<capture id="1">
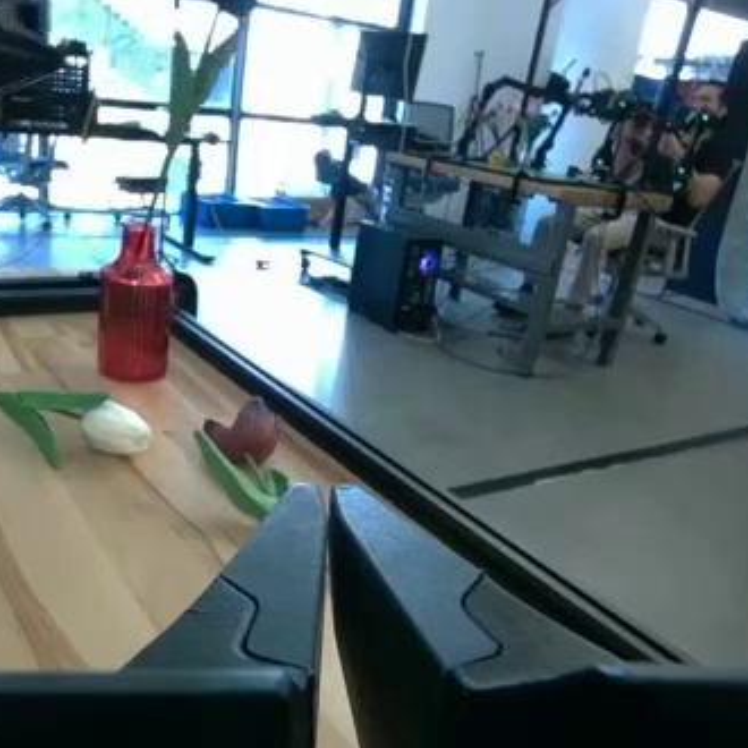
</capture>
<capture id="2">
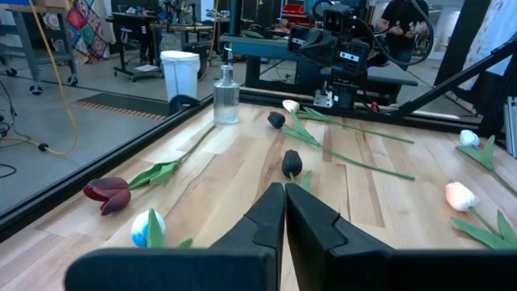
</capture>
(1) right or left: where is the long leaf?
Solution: right
